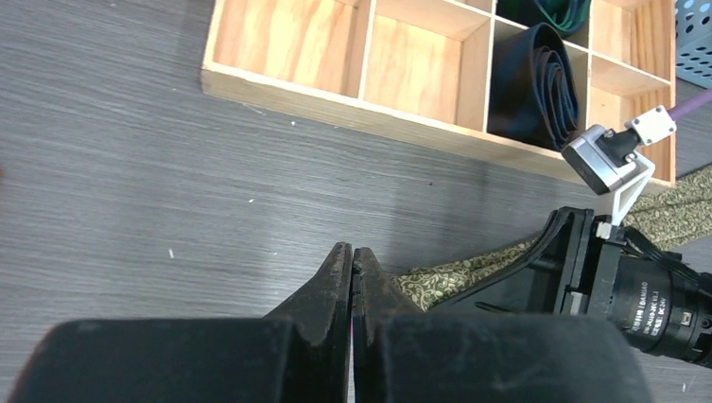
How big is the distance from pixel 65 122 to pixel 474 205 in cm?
33.2

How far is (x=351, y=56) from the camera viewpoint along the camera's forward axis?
1.165ft

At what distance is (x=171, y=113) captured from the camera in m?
0.308

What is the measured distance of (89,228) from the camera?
0.282 m

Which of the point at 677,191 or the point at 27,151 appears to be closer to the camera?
the point at 27,151

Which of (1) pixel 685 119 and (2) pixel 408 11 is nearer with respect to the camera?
(2) pixel 408 11

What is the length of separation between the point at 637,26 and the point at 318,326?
55.2 cm

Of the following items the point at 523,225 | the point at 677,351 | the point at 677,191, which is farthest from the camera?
the point at 677,191

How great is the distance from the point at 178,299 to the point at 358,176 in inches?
6.64

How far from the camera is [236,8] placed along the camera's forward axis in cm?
32.9

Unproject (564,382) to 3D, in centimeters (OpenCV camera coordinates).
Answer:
(1.6, 1.4, 3.1)

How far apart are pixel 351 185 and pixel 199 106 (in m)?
0.135

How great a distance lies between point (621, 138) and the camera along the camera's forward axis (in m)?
0.246

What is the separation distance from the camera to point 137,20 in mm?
309

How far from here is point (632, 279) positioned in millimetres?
237

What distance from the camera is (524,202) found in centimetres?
39.6

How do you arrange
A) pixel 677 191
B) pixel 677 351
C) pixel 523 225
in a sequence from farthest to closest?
pixel 677 191 → pixel 523 225 → pixel 677 351

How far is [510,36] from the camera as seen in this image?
0.362 metres

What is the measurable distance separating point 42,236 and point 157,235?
71 mm

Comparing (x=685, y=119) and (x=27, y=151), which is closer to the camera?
(x=27, y=151)

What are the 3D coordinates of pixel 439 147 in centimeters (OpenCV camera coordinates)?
(7.4, -4.8, 36.4)

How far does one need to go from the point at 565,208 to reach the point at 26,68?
0.373 m

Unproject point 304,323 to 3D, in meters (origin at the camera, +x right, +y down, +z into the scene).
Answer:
(-0.010, 0.023, 0.079)
